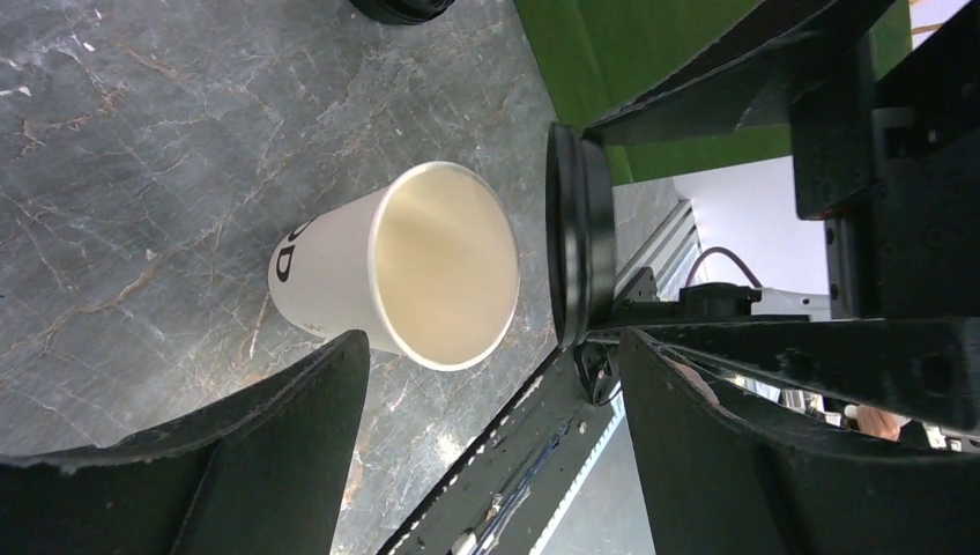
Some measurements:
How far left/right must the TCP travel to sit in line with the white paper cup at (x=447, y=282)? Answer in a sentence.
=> For the fingers to line up with the white paper cup, the hand should shift 2.3 centimetres to the left.
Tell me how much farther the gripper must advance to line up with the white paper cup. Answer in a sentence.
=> For the fingertips to be even with the white paper cup, the arm must advance 7.9 centimetres.
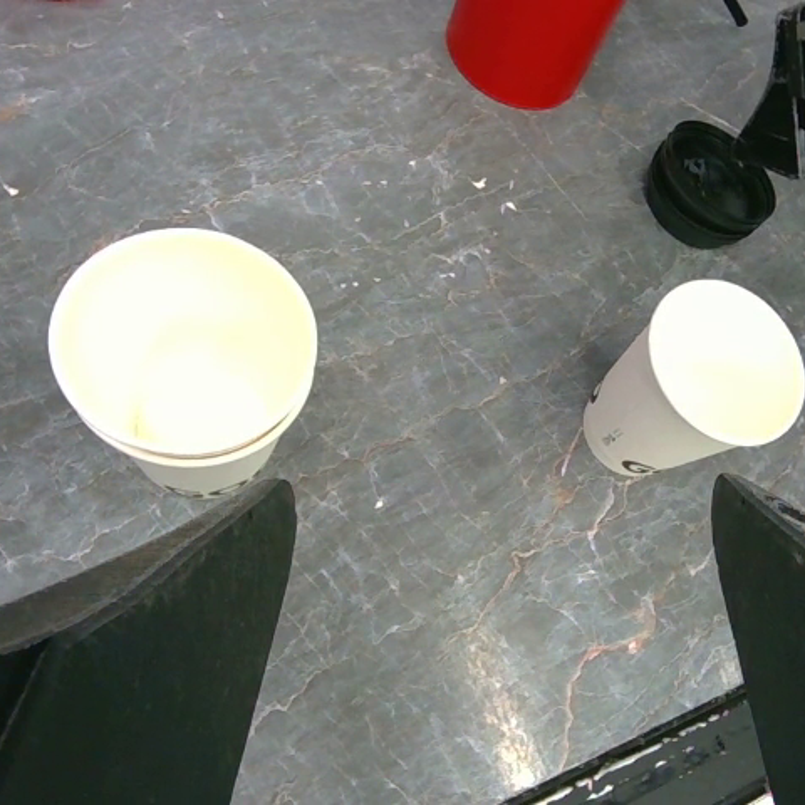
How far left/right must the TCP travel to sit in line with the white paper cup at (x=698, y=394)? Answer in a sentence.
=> For the fingers to line up with the white paper cup at (x=698, y=394), the hand should shift 9.4 centimetres to the right.
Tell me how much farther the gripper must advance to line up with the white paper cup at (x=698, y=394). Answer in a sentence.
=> For the fingertips to be even with the white paper cup at (x=698, y=394), the arm must advance 14.4 centimetres.
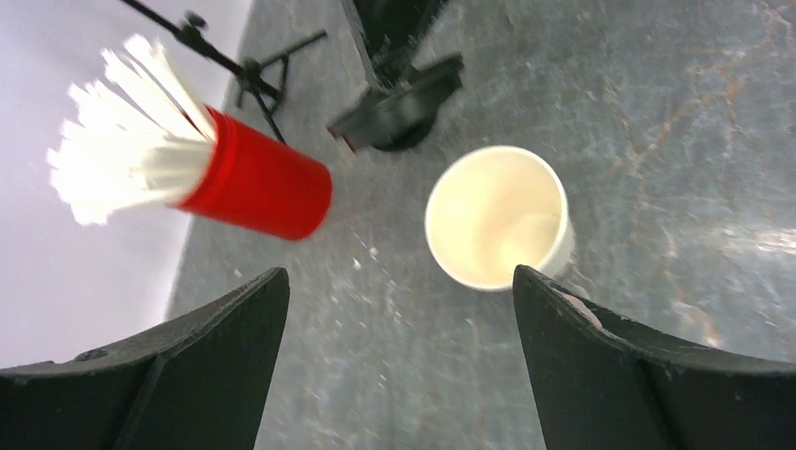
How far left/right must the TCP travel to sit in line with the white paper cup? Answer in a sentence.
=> For the fingers to line up with the white paper cup, the hand should shift 8.0 centimetres to the right.
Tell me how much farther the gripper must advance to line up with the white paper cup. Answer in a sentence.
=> For the fingertips to be even with the white paper cup, the arm must advance 13.0 centimetres.
